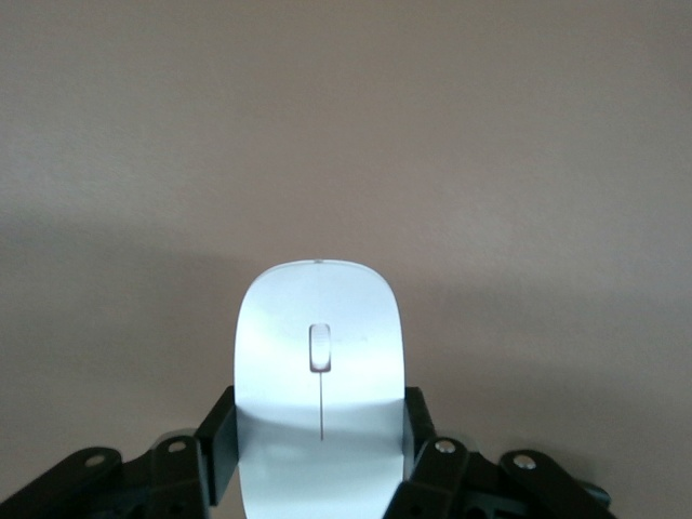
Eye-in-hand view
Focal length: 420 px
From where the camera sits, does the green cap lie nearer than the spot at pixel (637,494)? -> no green cap in view
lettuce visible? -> no
Is there a mouse in this image? -> yes
